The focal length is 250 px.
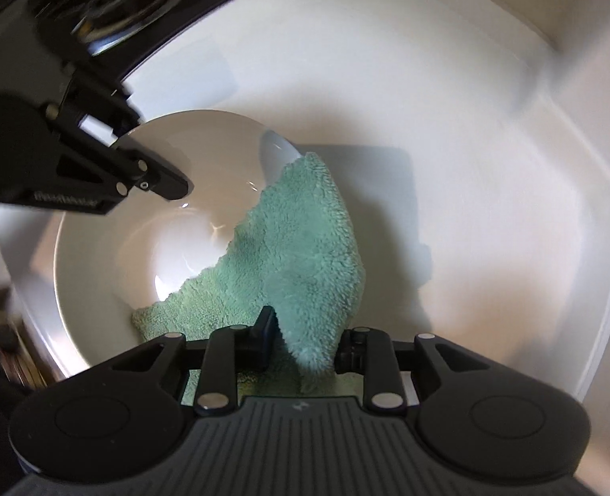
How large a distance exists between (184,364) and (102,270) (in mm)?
163

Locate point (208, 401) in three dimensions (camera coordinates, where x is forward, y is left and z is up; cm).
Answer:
(5.3, 2.5, -4.0)

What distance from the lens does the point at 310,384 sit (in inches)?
3.61

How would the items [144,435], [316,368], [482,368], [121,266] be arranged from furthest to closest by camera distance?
[121,266]
[316,368]
[482,368]
[144,435]

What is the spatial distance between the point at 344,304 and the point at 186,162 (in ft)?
0.477

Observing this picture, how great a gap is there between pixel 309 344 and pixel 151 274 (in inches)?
6.72

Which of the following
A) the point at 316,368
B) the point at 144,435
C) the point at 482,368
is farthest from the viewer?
the point at 316,368

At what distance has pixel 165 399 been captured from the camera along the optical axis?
1.95 inches

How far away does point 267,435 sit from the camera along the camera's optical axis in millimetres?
44

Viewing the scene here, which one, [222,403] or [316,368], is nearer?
[222,403]

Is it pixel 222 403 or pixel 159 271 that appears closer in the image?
pixel 222 403

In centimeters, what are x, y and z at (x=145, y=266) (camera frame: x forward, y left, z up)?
(18.9, 14.1, -1.6)

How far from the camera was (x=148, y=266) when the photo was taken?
0.190m

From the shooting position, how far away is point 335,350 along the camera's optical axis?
9.4cm

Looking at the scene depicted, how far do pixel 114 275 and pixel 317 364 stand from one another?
0.648 ft

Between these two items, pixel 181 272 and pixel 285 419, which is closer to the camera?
pixel 285 419

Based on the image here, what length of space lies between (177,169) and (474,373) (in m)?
0.203

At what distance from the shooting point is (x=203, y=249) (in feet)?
0.619

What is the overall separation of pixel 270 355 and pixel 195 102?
229mm

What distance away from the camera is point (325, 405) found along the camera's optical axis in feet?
0.182

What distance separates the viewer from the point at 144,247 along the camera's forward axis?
0.186m

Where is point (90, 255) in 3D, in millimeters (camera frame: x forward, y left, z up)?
(157, 184, -6)

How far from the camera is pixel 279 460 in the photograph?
3.7 centimetres
